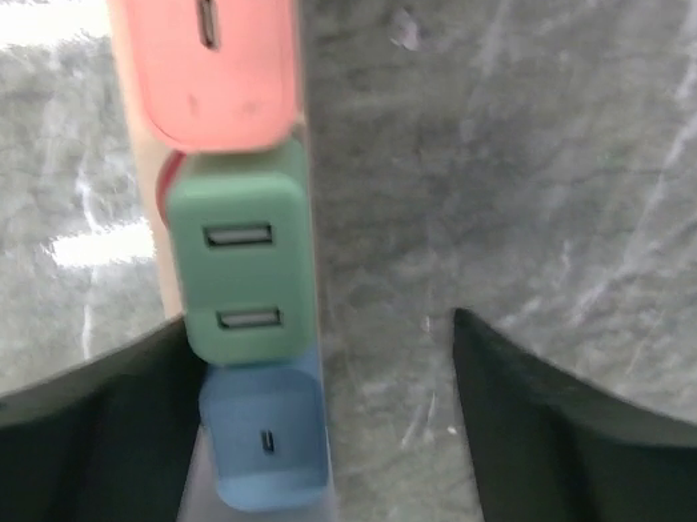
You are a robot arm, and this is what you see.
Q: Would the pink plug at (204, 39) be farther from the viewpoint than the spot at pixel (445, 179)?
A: No
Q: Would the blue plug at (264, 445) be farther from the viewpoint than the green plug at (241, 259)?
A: Yes
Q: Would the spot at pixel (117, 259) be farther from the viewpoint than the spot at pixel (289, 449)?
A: Yes
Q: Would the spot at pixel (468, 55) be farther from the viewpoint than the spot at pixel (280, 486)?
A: Yes
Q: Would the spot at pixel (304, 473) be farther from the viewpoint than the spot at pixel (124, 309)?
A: No
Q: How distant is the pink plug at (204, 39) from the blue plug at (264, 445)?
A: 8.7 cm
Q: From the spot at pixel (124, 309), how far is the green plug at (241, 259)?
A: 10.7 cm
